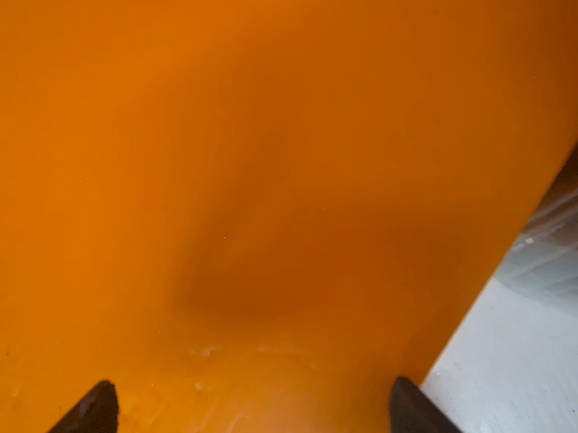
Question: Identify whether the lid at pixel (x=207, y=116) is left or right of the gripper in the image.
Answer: Left.

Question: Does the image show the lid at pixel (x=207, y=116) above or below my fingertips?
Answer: Above.

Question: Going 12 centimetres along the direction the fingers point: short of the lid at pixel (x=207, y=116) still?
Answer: No.

